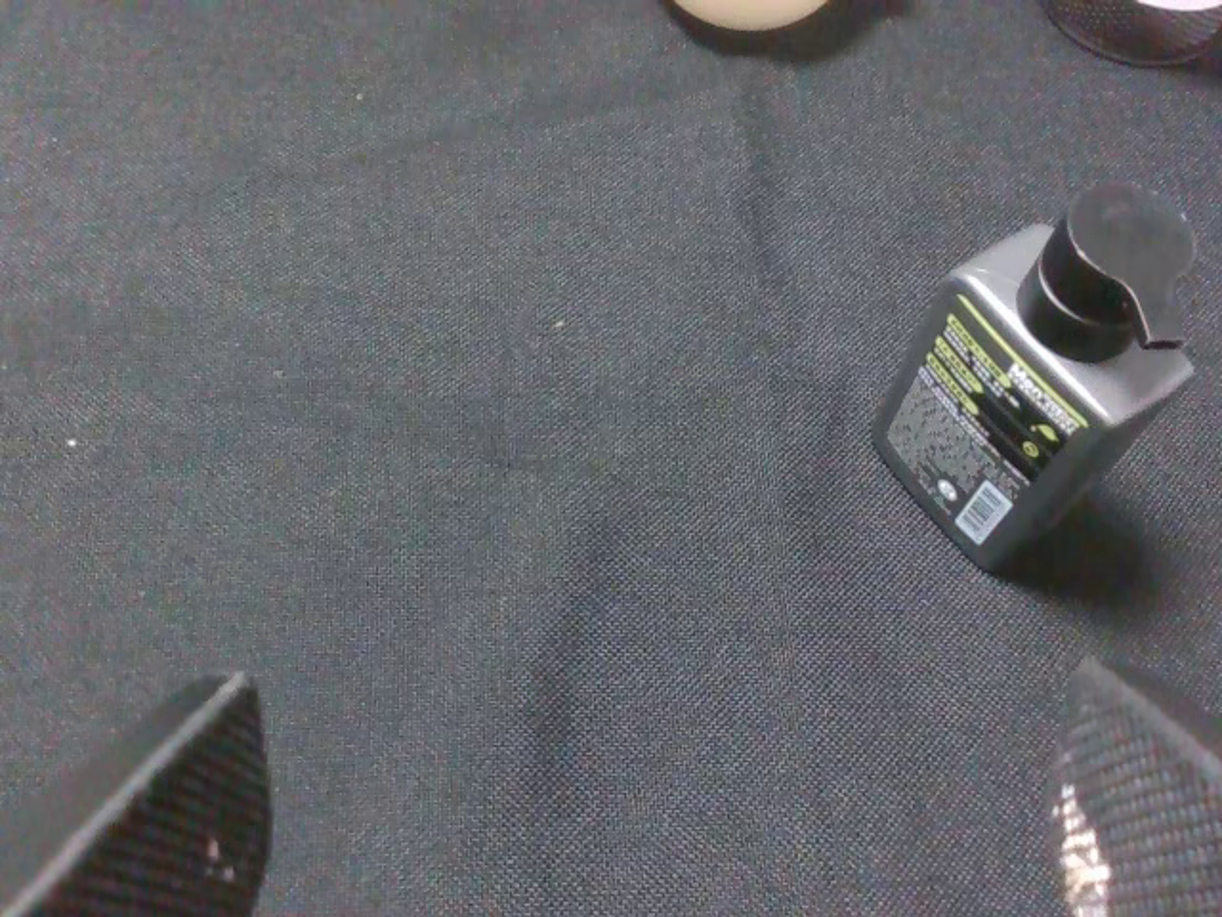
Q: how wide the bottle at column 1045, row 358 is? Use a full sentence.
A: The estimated width of the bottle at column 1045, row 358 is 6.7 centimetres.
